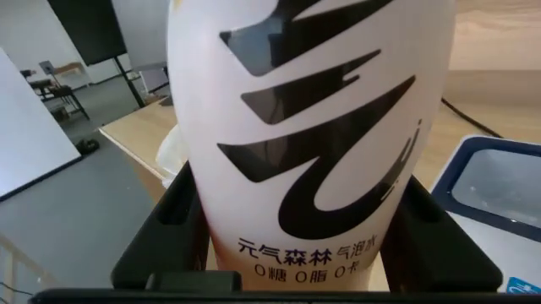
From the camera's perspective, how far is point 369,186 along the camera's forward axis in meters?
0.065

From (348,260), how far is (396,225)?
0.021 meters

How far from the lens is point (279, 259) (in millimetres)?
76

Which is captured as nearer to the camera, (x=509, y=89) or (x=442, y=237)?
(x=442, y=237)

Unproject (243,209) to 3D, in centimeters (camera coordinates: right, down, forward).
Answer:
(-0.6, 1.4, 7.0)

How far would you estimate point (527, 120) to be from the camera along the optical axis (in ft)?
1.167

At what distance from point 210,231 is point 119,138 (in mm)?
805

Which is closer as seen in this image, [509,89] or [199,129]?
[199,129]

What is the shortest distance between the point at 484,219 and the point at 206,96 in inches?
8.72

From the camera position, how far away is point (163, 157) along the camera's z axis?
418 mm

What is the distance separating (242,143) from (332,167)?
0.020m

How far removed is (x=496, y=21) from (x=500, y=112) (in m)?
0.180

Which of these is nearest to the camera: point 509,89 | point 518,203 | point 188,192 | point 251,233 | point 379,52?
point 379,52

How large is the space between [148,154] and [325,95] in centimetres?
65.0

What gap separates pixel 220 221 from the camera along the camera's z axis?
0.078m

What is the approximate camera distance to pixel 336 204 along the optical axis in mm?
66

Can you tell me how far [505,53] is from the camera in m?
0.466

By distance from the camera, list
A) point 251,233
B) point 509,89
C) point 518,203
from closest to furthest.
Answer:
1. point 251,233
2. point 518,203
3. point 509,89

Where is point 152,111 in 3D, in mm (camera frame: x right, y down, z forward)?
(-393, -141, 937)

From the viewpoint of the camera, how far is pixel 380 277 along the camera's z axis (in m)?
0.249

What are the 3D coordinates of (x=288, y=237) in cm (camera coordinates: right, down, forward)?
(0.5, 2.2, 7.1)

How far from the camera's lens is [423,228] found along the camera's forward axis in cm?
7.9

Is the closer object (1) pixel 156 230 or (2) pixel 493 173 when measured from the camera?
(1) pixel 156 230
